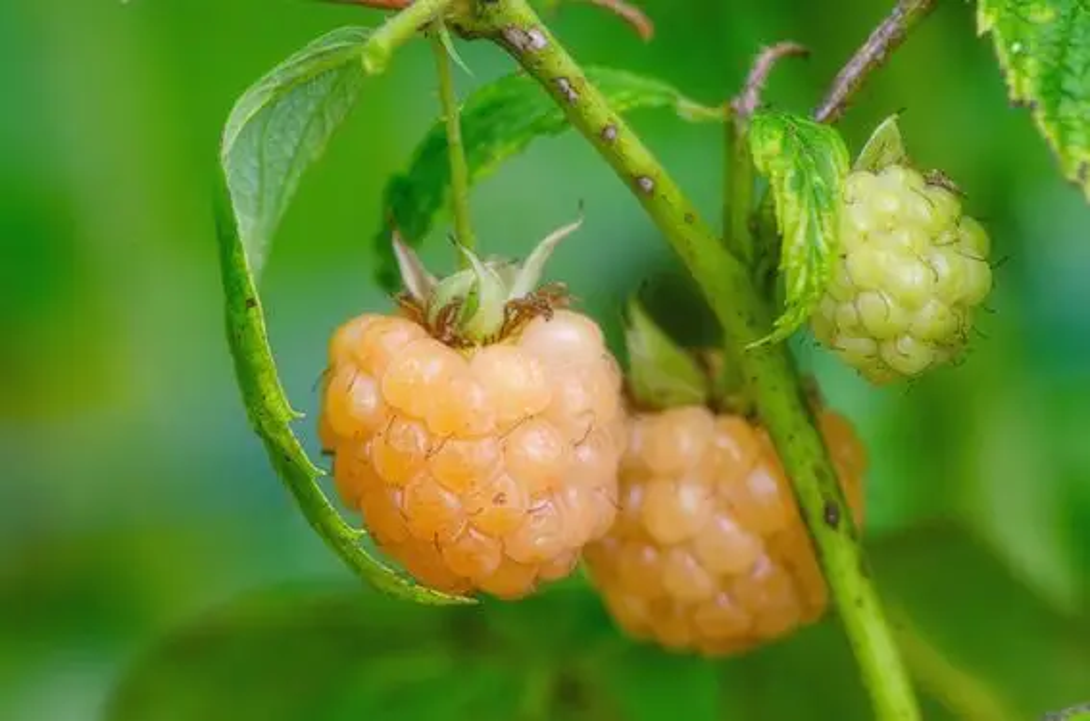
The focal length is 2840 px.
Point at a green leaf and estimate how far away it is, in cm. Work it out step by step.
Pixel: (281, 416)
Opposite edges: (216, 197), (393, 593)
Apparent span = √((393 − 216)² + (593 − 197)²) = 434 px
Physical span ≈ 2.7 cm
Depth = focal length × physical span ÷ apparent span = 2840 × 2.7 ÷ 434 = 17.7 cm
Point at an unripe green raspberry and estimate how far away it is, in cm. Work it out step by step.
Pixel: (902, 275)
Opposite edges: (889, 381), (916, 172)
Apparent span = √((916 − 889)² + (381 − 172)²) = 211 px
Physical span ≈ 1.4 cm
Depth = focal length × physical span ÷ apparent span = 2840 × 1.4 ÷ 211 = 18.8 cm
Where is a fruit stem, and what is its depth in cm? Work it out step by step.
Pixel: (454, 145)
Opposite edges: (439, 24), (468, 266)
Apparent span = √((468 − 439)² + (266 − 24)²) = 244 px
Physical span ≈ 1.6 cm
Depth = focal length × physical span ÷ apparent span = 2840 × 1.6 ÷ 244 = 18.6 cm
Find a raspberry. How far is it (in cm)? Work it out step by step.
Pixel: (477, 439)
Opposite edges: (343, 327), (593, 539)
Apparent span = √((593 − 343)² + (539 − 327)²) = 328 px
Physical span ≈ 2.2 cm
Depth = focal length × physical span ÷ apparent span = 2840 × 2.2 ÷ 328 = 19.0 cm
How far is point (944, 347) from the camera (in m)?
0.18
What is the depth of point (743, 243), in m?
0.19
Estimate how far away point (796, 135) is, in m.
0.18
